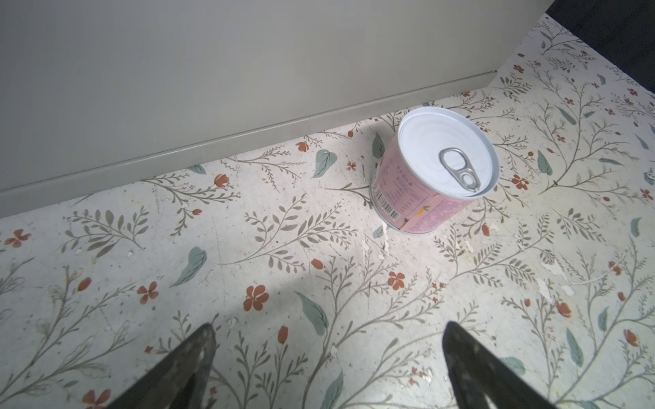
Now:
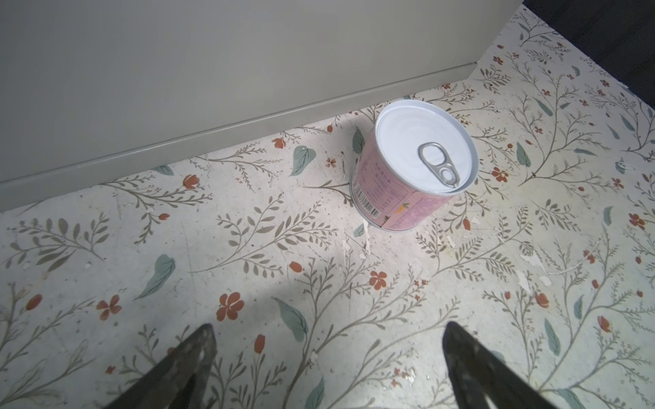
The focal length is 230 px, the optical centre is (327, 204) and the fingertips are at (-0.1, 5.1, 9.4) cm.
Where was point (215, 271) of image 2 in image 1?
[242, 264]
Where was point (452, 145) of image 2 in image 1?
[473, 151]
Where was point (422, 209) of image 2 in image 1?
[442, 212]
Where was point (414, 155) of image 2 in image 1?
[435, 160]
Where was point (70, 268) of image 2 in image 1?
[115, 255]
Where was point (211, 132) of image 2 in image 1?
[240, 135]
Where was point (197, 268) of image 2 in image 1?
[226, 261]
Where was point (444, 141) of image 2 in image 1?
[465, 147]
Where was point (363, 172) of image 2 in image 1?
[384, 175]
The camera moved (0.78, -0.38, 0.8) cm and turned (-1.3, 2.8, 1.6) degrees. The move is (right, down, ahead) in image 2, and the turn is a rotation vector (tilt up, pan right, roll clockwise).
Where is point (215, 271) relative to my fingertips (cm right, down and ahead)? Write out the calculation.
In image 1: (242, 264)
Lens distortion: small
Corrected for the turn = (242, 264) rotated by (1.3, -2.8, -1.6) degrees = (231, 262)
Disparity in x = 231 - 215 = 16 px
Pixels from centre = 231 - 327 = -96 px
Depth = (focal length × move right - pixels from centre × move ahead) / disparity = (230 × 0.78 - (-96) × 0.8) / 16 = (179.4 - (-76.8)) / 16 = 256.2 / 16 = 16.0 cm
Right of the camera ≈ -7.9 cm
Down from the camera ≈ 4.4 cm
From the fingertips = (right, down, depth) - fingertips = (-7.9, 4.4, 16.0) - (-0.1, 5.1, 9.4) = (-7.8, -0.7, 6.6) cm
Is that point where the fingertips would close? no
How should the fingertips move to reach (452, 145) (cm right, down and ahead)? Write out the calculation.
In image 1: (473, 151)
Lens distortion: small
Corrected for the turn = (473, 151) rotated by (1.3, -2.8, -1.6) degrees = (457, 143)
Disparity in x = 457 - 452 = 5 px, too small to triangulate
Depth by eye ≈ 16.1 cm
Right of the camera ≈ 8.7 cm
Down from the camera ≈ -3.9 cm
From the fingertips = (right, down, depth) - fingertips = (8.7, -3.9, 16.1) - (-0.1, 5.1, 9.4) = (8.8, -9.0, 6.7) cm
Is that point where the fingertips would close? no
